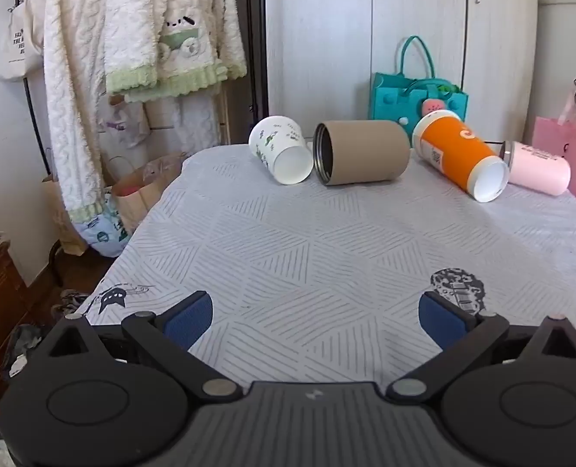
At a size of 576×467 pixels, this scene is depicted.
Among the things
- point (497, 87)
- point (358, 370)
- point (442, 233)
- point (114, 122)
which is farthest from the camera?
point (114, 122)

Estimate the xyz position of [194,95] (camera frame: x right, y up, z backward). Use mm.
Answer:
(-312, 448, -961)

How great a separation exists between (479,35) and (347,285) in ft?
3.686

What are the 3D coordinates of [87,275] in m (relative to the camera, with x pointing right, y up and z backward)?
(-0.854, -0.186, -1.169)

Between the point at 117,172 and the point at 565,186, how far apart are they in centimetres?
153.4

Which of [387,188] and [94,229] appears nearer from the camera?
[387,188]

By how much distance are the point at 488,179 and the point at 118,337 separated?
0.382 m

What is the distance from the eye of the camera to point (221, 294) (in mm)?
236

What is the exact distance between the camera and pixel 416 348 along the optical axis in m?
0.184

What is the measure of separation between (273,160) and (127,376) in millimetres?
322

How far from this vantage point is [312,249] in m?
0.280

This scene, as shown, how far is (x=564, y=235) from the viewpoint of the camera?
273mm

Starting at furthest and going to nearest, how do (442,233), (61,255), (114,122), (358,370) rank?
(61,255), (114,122), (442,233), (358,370)

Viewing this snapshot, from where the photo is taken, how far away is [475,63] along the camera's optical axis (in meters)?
0.886

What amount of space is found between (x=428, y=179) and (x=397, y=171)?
2.37 inches

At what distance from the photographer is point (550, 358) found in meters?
0.055

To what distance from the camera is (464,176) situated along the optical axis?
0.336 m

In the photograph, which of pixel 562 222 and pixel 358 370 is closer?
pixel 358 370

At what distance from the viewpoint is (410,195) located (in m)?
0.354

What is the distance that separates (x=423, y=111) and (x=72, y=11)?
1013 millimetres

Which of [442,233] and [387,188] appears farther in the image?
[387,188]

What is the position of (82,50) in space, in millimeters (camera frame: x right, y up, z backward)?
(-559, 472, -623)

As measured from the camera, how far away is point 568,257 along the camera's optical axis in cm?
24.2
